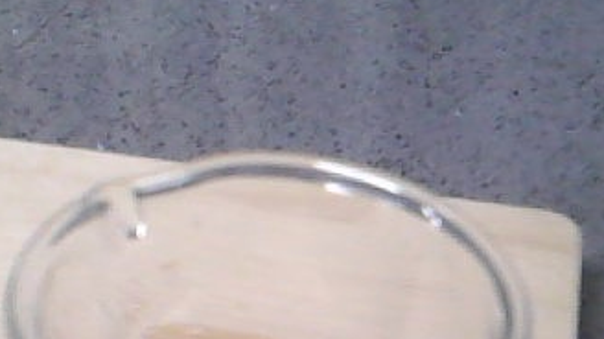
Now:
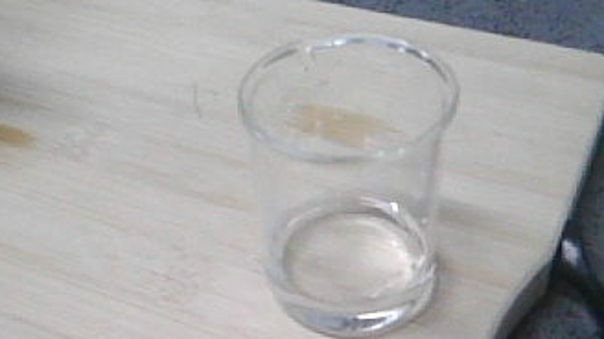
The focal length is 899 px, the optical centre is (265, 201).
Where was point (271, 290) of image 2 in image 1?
out of view
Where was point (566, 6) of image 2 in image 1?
[484, 138]
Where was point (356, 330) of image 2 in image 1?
out of view
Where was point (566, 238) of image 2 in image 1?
out of view
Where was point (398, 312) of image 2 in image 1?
out of view
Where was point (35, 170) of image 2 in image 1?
out of view
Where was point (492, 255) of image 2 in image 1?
out of view
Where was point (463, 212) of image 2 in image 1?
out of view
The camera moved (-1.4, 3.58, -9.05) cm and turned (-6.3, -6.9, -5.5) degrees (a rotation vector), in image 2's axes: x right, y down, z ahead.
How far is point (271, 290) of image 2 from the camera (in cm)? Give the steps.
Same point in image 1: out of view, so can't triangulate
Depth: about 23.0 cm
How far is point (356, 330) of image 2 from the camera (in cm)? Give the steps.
Same point in image 1: out of view, so can't triangulate
Depth: about 22.2 cm
